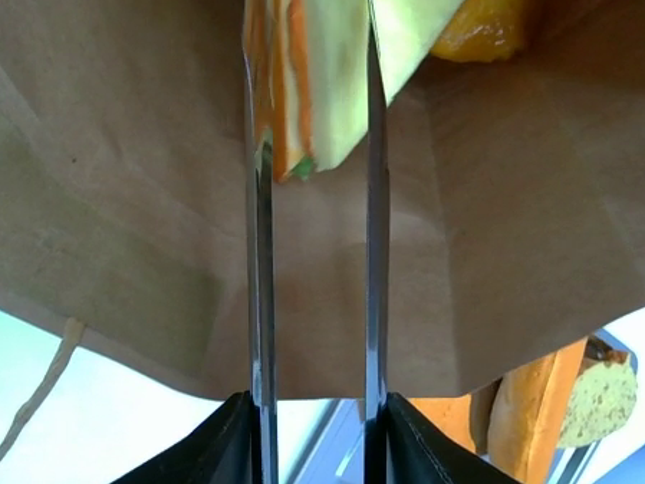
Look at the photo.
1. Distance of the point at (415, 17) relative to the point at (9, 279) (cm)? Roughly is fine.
Around 16 centimetres
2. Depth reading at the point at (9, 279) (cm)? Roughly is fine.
Around 15 centimetres
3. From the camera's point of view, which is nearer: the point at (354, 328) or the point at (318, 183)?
The point at (354, 328)
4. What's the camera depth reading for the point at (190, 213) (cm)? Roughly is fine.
Around 20 centimetres
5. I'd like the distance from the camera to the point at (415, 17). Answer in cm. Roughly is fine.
Around 20 centimetres
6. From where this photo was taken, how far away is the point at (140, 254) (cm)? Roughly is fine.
Around 18 centimetres
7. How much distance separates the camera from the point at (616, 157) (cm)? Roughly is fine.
Around 19 centimetres
